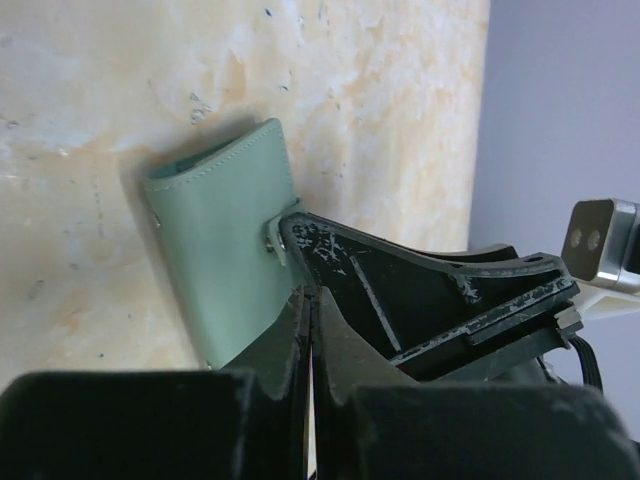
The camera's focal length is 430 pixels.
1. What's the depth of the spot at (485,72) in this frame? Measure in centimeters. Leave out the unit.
55.9
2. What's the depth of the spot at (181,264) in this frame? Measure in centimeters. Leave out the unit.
16.7
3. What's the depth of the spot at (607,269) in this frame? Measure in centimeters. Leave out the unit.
19.9
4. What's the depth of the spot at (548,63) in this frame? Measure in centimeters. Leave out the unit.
52.5
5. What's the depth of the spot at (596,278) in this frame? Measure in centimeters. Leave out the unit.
20.1
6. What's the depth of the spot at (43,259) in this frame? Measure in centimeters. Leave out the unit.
13.2
